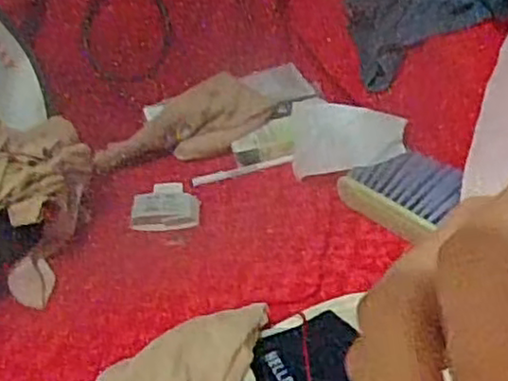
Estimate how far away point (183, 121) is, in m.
0.831
